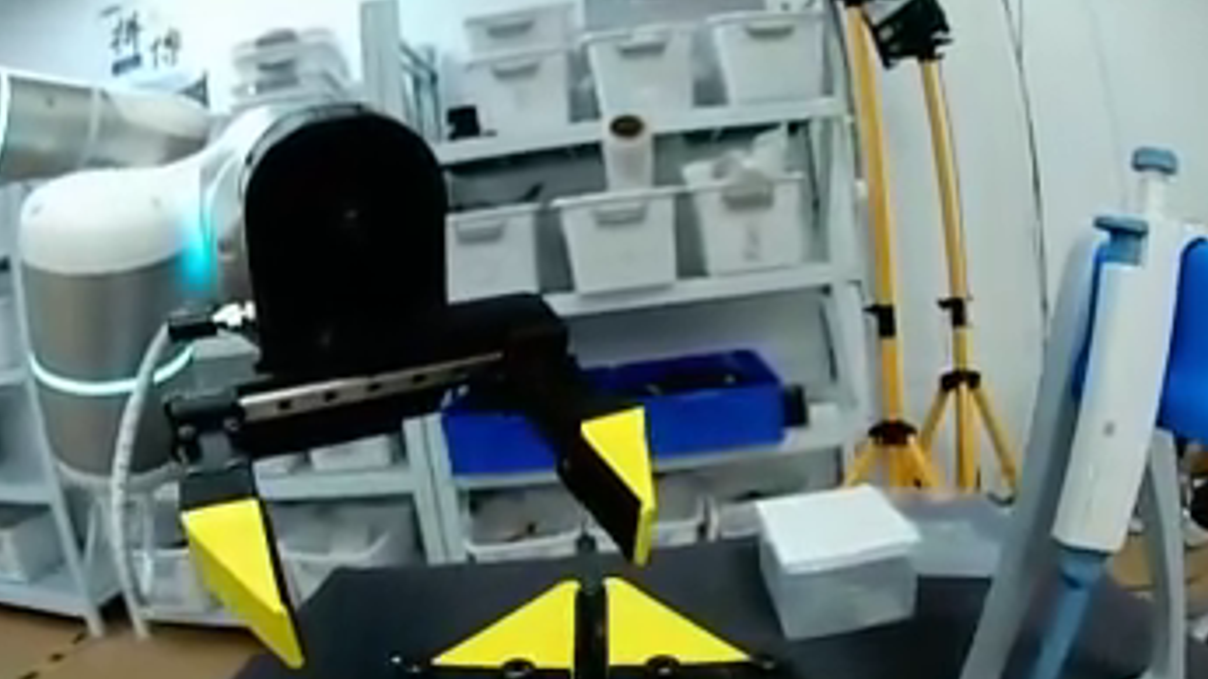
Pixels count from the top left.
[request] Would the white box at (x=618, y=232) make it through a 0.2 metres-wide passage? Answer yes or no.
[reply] No.
